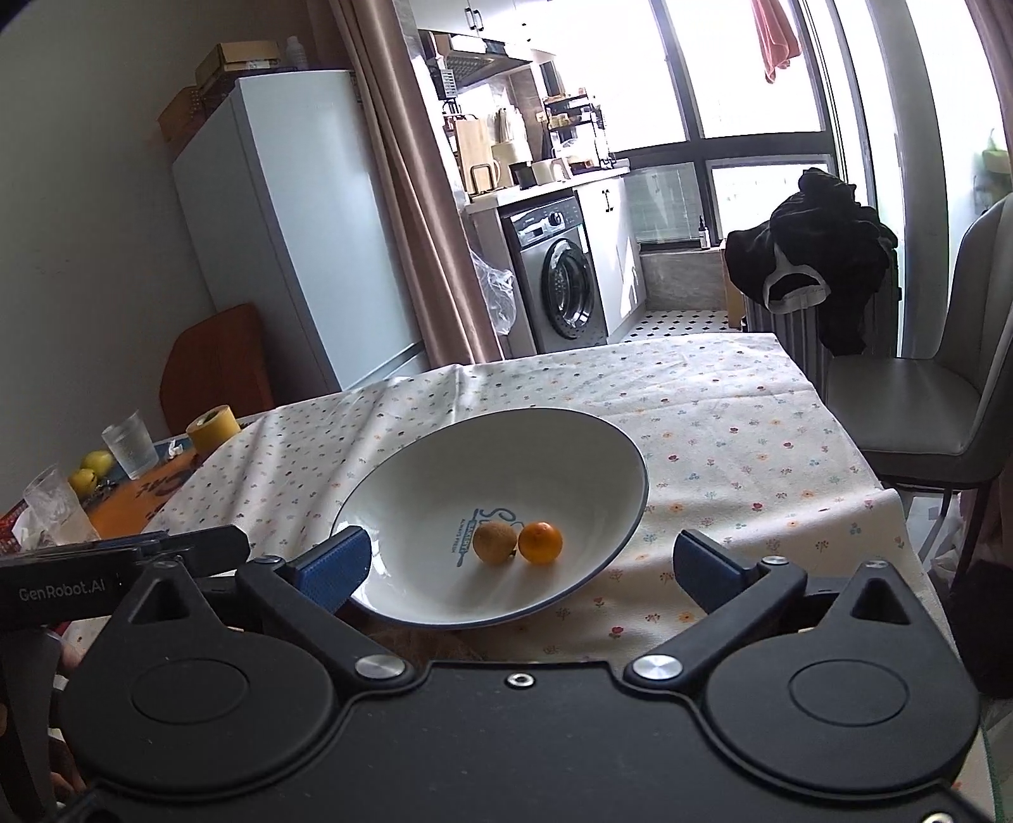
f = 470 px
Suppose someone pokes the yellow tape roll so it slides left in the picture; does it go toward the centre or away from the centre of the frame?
away from the centre

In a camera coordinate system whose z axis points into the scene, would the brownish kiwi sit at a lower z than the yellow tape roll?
yes

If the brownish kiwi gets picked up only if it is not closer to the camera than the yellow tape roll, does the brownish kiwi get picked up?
no

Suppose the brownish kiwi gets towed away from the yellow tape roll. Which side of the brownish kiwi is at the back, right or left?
left

